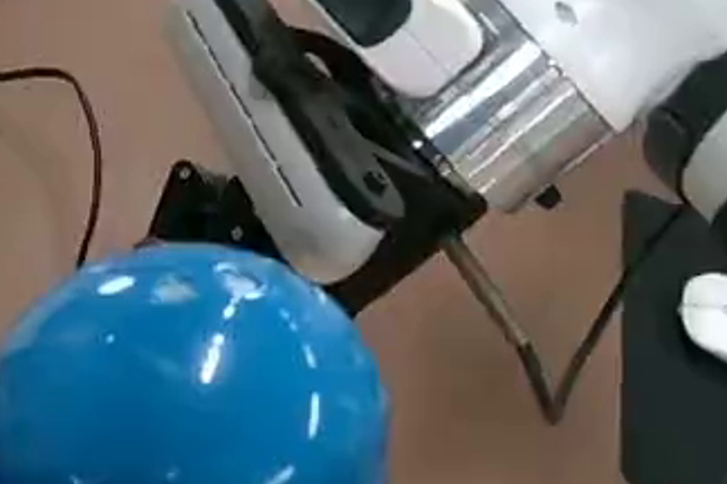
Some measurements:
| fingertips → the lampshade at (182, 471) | 5.6 cm |
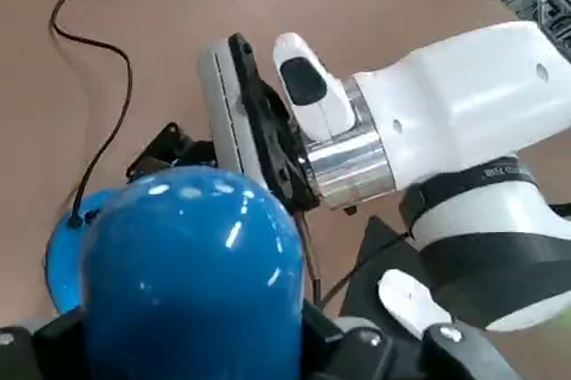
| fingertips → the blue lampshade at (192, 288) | 5.3 cm |
